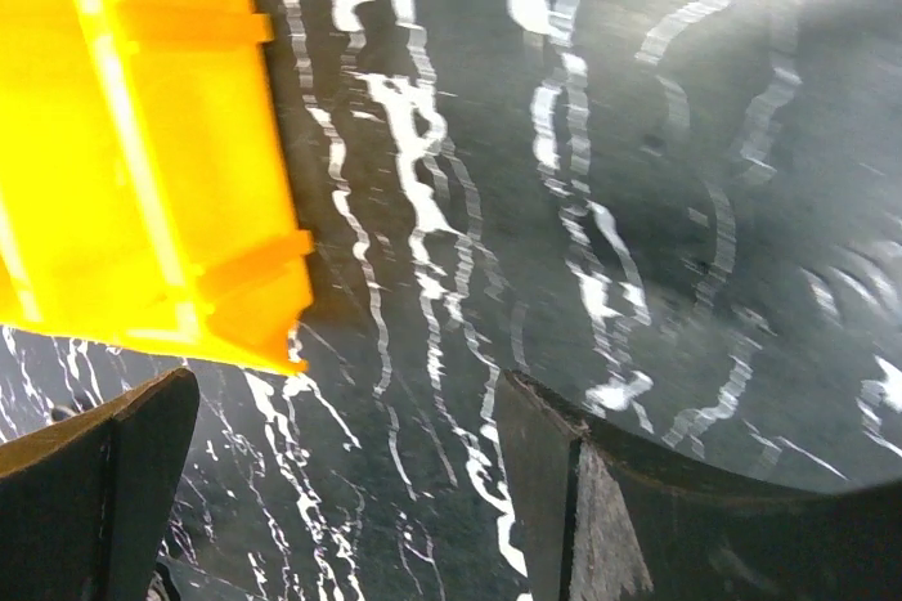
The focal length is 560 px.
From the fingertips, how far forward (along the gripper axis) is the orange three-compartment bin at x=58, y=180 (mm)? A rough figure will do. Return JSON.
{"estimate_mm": 142}
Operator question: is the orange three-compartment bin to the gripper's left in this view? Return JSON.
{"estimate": true}
